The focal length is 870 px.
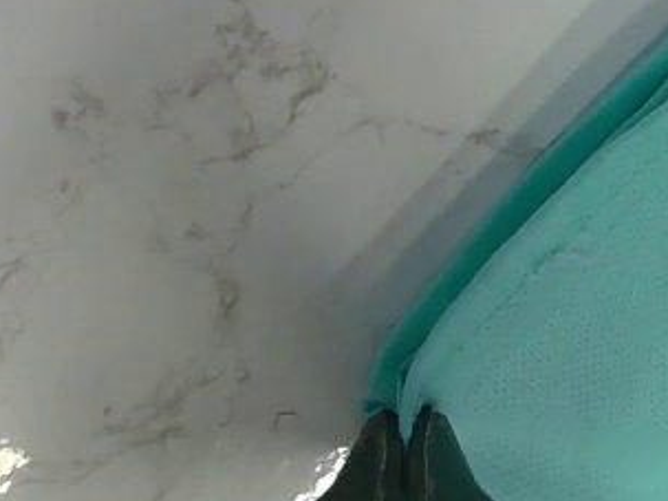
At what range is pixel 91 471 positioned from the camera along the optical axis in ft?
0.444

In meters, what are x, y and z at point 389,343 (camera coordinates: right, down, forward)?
(0.009, 0.016, 0.143)

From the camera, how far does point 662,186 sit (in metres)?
0.147

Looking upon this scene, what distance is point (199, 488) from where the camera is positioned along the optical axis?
14.3 cm

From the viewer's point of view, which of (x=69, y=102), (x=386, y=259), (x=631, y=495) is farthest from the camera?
(x=631, y=495)

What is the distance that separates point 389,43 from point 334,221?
27mm

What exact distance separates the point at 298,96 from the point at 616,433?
93 mm

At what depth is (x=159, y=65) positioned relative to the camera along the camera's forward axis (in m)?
0.117

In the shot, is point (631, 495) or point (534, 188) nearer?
point (534, 188)

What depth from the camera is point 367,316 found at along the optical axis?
0.461 feet

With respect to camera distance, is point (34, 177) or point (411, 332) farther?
point (411, 332)

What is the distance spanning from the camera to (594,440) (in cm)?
16.4

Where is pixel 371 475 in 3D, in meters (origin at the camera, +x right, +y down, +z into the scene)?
(0.005, 0.029, 0.109)

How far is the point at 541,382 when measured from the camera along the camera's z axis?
0.155 m

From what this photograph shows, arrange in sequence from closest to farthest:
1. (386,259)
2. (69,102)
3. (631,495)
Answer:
(69,102) → (386,259) → (631,495)

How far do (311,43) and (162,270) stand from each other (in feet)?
0.126

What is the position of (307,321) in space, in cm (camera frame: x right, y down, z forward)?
(-0.4, 1.1, 13.7)

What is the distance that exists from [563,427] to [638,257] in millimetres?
36

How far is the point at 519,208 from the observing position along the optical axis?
0.464ft

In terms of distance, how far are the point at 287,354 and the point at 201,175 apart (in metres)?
0.032

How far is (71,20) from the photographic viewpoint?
112 mm
